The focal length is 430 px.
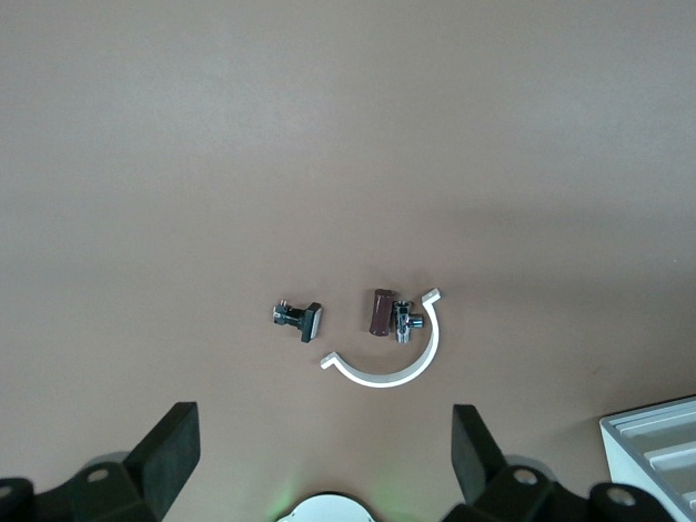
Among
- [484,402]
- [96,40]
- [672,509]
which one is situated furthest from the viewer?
[484,402]

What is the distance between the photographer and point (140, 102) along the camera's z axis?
22.19 inches

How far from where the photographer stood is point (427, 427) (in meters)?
0.66

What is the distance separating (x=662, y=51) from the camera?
0.52 metres

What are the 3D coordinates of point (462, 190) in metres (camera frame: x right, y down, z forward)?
(0.152, -0.093, 0.570)

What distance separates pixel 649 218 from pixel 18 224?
0.87 metres

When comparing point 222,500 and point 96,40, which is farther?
point 222,500

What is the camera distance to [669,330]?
602 mm

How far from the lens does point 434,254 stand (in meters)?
0.59

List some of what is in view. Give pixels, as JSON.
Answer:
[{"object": "white open ring", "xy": [384, 382]}]

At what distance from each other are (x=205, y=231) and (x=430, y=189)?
0.31 meters

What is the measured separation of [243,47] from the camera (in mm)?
541

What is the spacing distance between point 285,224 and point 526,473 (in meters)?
0.52

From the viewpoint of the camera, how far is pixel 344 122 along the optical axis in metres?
0.56

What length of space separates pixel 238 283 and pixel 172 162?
0.612ft

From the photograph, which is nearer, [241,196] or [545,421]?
[241,196]

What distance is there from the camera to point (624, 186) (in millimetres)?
557

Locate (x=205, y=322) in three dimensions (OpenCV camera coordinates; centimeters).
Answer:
(-20.9, 9.1, 63.5)
